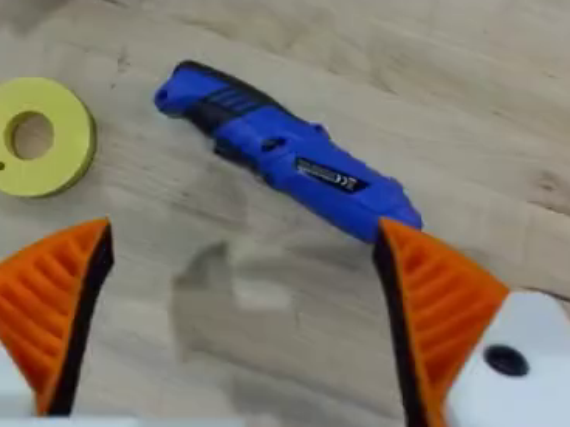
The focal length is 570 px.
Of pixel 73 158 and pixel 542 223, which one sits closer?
pixel 73 158

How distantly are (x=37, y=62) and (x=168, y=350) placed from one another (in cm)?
24.2

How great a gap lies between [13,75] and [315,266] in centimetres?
27.4

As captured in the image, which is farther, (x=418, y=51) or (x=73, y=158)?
(x=418, y=51)

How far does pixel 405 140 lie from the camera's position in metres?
0.44

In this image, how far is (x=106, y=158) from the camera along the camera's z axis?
1.365 feet

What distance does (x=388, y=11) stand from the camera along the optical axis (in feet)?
1.48

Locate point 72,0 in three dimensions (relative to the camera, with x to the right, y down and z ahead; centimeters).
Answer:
(-16.7, -16.8, 42.5)

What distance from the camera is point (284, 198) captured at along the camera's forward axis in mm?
427

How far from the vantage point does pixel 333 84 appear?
44.1 cm

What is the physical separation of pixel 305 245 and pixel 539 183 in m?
0.18

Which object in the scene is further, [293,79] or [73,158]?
[293,79]

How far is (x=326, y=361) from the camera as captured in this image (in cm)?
42.1

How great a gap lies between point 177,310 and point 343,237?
134mm

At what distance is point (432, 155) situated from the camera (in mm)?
442

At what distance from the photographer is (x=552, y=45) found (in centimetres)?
46.4

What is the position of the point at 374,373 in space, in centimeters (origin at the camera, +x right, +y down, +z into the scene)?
(6.4, 11.7, 42.5)

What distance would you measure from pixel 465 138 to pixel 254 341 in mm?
221

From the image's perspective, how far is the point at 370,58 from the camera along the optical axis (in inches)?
17.57

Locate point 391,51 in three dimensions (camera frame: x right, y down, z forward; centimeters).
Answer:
(8.1, -12.6, 44.9)

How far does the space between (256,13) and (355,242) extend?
0.19 m
